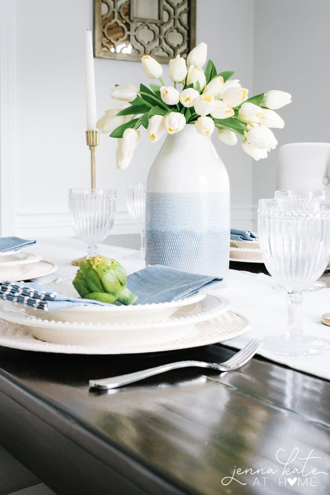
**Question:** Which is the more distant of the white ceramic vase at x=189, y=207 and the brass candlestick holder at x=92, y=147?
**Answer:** the brass candlestick holder

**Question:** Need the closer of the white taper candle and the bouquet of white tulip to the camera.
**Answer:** the bouquet of white tulip

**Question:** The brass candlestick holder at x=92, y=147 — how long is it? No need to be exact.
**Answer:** 0.3 m

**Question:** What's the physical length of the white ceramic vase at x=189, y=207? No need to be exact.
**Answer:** 0.3 m

